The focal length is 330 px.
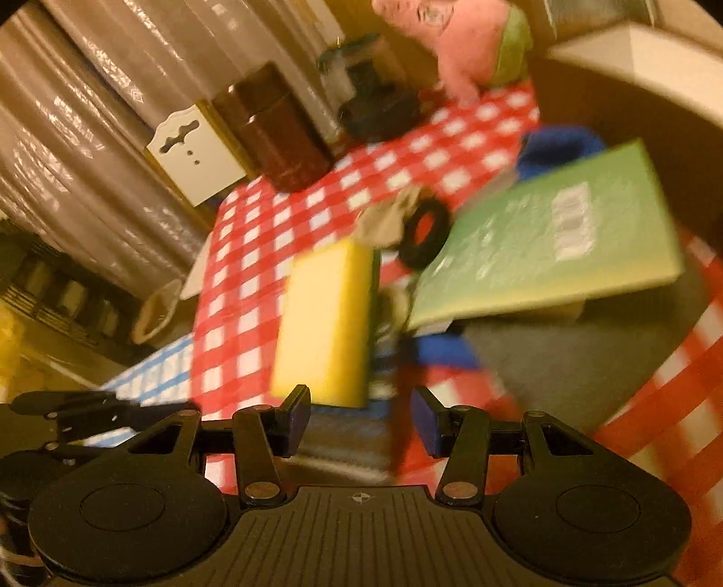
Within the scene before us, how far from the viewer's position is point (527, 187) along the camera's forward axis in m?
0.19

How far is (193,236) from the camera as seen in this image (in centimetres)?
156.4

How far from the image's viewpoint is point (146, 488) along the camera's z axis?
49 millimetres

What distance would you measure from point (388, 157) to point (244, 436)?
0.43 m

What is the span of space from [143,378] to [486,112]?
118.5cm

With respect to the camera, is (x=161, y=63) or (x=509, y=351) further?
(x=161, y=63)

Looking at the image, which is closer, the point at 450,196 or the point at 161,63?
the point at 450,196

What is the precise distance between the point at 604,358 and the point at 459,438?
5.88 inches

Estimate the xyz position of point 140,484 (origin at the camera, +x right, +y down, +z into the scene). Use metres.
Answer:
(-0.044, 0.034, 0.050)

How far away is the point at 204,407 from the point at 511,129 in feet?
1.59

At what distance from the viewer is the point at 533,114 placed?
340mm

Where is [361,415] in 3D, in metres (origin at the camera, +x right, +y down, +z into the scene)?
(0.000, 0.076, 0.241)

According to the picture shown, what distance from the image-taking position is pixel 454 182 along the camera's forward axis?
0.34m

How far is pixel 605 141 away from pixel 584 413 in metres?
0.24

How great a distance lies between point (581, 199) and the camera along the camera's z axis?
151 millimetres

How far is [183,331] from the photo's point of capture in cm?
160.4

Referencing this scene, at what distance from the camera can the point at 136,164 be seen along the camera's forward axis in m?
1.17

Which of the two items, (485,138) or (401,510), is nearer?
(401,510)

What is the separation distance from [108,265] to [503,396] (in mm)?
2135

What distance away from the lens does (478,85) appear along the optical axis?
1.317ft

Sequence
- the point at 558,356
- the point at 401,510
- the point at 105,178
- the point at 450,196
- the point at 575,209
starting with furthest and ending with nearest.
the point at 105,178 → the point at 450,196 → the point at 558,356 → the point at 575,209 → the point at 401,510

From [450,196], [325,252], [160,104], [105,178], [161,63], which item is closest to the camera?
[325,252]

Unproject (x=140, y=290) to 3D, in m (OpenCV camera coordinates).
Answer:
(-1.376, -0.144, 1.780)
